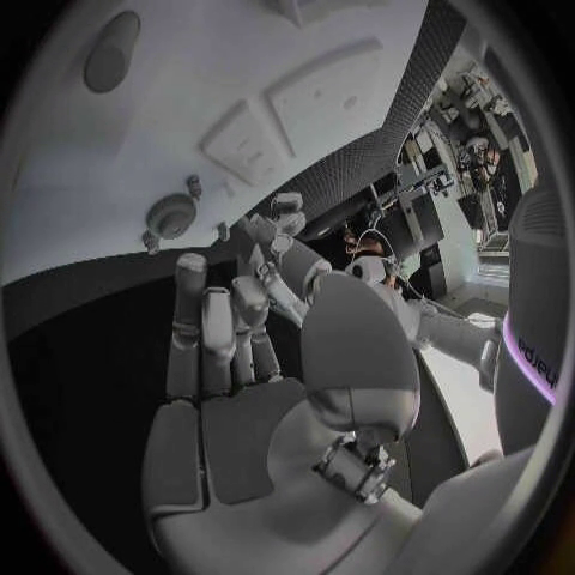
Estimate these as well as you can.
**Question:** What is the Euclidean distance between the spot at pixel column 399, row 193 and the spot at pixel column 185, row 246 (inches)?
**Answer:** Around 53.2 in, point to point.

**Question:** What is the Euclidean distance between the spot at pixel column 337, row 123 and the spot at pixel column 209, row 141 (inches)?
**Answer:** Around 6.2 in, point to point.

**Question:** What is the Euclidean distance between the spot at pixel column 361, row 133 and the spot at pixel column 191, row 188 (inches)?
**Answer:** Around 10.1 in, point to point.

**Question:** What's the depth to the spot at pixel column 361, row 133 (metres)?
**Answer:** Approximately 0.198 m.

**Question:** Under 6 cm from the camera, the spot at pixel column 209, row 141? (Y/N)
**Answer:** N

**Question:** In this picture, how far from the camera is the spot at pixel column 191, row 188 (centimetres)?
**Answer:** About 13.6 cm.

